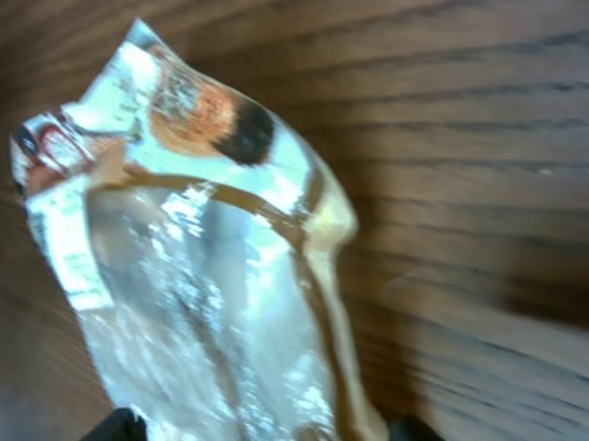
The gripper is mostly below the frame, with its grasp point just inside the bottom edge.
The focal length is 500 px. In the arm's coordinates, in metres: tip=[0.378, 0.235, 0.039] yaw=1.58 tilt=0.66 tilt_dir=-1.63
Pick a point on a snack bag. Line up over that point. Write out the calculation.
Snack bag: pixel (187, 209)
Where the gripper would land: (390, 334)
Gap right in the image ≈ -0.046 m
Gap up in the image ≈ 0.031 m
Image right, in the arm's axes = (cos(yaw), sin(yaw)) = (cos(1.58), sin(1.58)) = (-0.009, 1.000)
Image up, in the arm's axes = (-sin(yaw), cos(yaw)) = (-1.000, -0.009)
Move = gap right · image right + gap up · image up = -0.046 · (-0.009, 1.000) + 0.031 · (-1.000, -0.009) = (-0.031, -0.046) m
Goal = tip + move = (0.378, 0.235) + (-0.031, -0.046) = (0.347, 0.189) m
Distance to move = √((-0.031)² + (-0.046)²) = 0.055 m
Lined up to begin with (within 0.02 m)? 0.055 ≥ 0.02, so no
